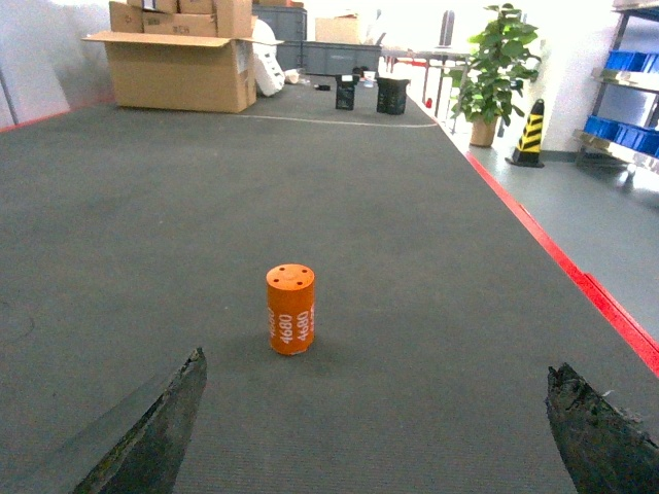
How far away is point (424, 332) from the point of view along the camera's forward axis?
420 millimetres

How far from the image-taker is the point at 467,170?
0.866 meters

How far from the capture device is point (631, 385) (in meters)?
0.376

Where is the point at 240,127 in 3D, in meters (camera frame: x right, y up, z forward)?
(-0.253, 0.342, 1.093)

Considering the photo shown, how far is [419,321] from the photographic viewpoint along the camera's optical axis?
0.437 m

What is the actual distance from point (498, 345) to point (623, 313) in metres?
0.175

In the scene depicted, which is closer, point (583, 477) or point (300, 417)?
point (583, 477)

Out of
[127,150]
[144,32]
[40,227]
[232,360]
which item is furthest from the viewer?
[144,32]

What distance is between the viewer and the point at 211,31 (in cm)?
121.6

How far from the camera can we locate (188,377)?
90 millimetres

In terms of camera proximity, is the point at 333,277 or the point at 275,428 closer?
the point at 275,428

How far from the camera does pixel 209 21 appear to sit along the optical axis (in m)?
1.224

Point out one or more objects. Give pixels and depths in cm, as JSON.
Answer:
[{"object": "orange cap", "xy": [291, 309], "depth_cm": 36.7}]

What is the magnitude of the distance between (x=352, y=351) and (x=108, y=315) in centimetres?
26.2

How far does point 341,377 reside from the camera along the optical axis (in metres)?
0.366

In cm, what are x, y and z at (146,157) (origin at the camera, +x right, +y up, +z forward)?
(-40.1, 20.8, 87.3)

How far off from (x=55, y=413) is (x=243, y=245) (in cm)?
29.2

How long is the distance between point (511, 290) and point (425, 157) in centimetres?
48.4
